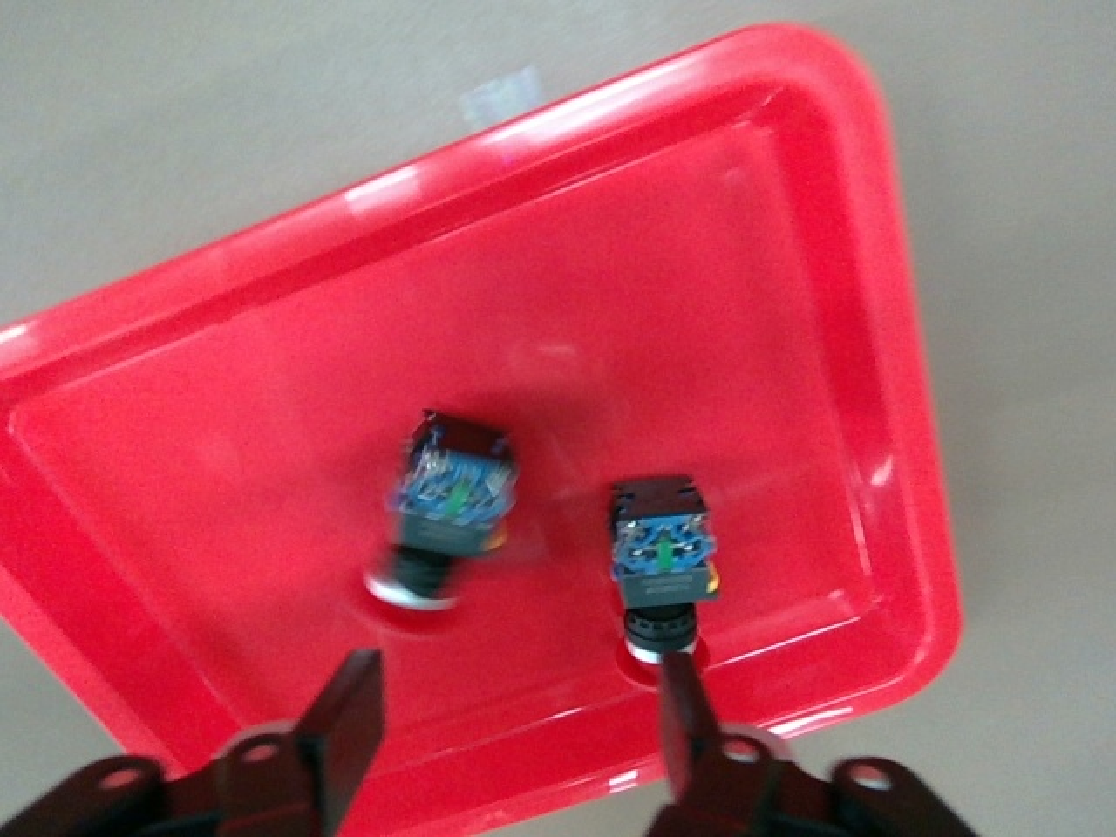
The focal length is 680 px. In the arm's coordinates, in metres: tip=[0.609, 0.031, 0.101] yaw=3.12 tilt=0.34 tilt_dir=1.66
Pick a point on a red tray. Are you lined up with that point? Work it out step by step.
Red tray: pixel (872, 262)
Going straight down, the gripper lands at: (524, 471)
Error right in the picture ≈ 0.113 m
Error up in the picture ≈ 0.081 m
Picture right, in the arm's axes = (cos(yaw), sin(yaw)) = (cos(3.12), sin(3.12)) = (-1.000, 0.022)
Picture up, in the arm's axes = (-sin(yaw), cos(yaw)) = (-0.022, -1.000)
Move = error right * picture right + error up * picture up = 0.113 * (-1.000, 0.022) + 0.081 * (-0.022, -1.000) = (-0.115, -0.079) m
New position = tip + move = (0.609, 0.031) + (-0.115, -0.079) = (0.494, -0.048) m
Length of the move = sqrt((-0.115)^2 + (-0.079)^2) = 0.140 m
Lined up (within 0.02 m)? 0.140 >= 0.02, so no
